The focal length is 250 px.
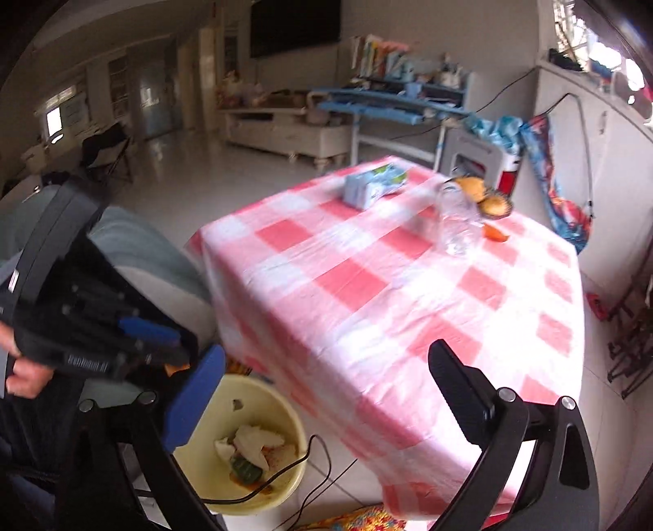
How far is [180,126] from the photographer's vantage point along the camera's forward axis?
3.56 m

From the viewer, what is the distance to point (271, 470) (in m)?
0.39

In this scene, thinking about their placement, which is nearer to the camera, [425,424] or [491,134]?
[425,424]

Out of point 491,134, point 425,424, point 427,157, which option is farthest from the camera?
point 427,157

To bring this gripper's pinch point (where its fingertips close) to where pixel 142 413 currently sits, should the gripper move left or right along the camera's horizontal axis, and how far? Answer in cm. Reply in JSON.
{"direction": "left", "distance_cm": 5.8}

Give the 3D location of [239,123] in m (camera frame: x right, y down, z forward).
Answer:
(-0.837, -1.449, 1.997)

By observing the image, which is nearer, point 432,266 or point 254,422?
point 432,266

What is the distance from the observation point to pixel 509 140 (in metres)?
0.80

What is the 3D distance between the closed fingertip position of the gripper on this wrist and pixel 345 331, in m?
0.07

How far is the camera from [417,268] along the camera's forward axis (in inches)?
10.29

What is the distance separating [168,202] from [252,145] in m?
1.02

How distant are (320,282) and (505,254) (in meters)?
0.26

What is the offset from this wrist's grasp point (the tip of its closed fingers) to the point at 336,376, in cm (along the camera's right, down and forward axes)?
(0.6, 3.8, 4.4)

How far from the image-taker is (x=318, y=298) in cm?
22.4

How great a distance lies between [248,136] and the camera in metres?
1.97

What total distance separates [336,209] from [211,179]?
1604mm

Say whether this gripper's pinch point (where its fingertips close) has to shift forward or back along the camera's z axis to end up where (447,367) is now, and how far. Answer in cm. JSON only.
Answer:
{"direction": "back", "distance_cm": 4.0}

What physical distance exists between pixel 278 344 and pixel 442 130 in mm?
1326

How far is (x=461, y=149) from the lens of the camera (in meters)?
1.01

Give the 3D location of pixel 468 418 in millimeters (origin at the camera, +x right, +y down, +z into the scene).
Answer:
(50, 51, 68)

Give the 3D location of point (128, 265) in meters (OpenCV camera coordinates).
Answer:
(-0.372, -0.018, 0.362)

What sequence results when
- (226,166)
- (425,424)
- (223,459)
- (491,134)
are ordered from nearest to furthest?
(425,424), (223,459), (491,134), (226,166)

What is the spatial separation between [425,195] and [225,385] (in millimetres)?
457

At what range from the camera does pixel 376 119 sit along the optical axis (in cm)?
145.4

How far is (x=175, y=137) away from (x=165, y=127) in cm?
77.5

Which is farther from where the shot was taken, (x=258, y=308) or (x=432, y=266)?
(x=432, y=266)

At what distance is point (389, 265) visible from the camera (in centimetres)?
26.2
